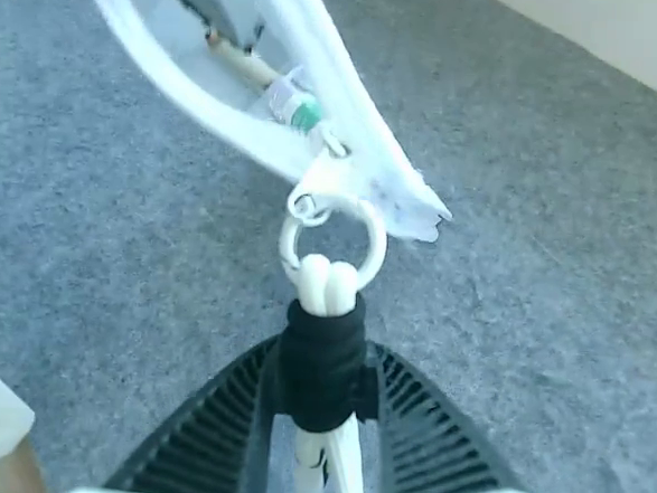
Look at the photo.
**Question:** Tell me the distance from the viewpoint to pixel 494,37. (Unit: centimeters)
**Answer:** 46 cm, roughly.

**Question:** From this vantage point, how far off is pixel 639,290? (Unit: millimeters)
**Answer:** I'd estimate 280 mm.

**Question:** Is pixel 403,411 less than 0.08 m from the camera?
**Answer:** No.

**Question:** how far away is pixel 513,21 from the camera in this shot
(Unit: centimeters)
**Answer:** The camera is 48 cm from pixel 513,21.

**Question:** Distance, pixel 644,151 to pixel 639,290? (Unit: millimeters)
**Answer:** 141 mm or so.

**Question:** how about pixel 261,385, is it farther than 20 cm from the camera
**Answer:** No.

